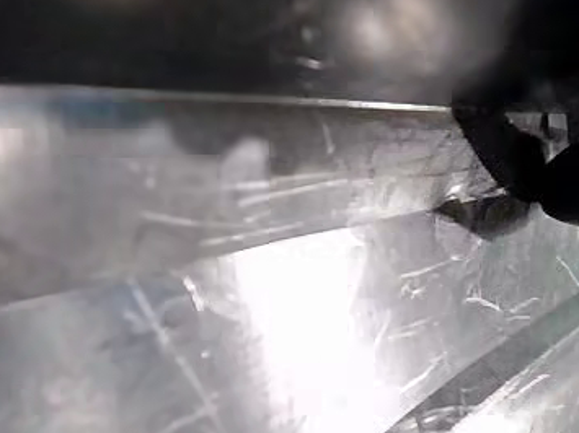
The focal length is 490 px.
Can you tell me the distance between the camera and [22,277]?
115 mm

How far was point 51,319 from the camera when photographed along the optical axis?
0.114 m

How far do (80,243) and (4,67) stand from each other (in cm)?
3.9

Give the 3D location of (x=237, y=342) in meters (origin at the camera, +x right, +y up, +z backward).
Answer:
(-0.014, -0.034, -0.137)

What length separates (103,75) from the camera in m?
0.130

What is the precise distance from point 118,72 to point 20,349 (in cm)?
6.6

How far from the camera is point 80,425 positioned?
11.0 cm

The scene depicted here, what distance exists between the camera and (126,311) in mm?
122

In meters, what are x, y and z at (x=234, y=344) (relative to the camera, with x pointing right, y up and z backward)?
(-0.014, -0.035, -0.136)

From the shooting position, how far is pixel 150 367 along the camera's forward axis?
0.397 ft

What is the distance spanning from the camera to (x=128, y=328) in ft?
0.398

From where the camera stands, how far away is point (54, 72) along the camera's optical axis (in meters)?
0.125

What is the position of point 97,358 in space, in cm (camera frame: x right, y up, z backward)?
(-4.1, -3.1, -11.6)

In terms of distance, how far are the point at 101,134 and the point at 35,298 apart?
1.60 inches

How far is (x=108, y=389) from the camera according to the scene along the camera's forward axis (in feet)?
0.377
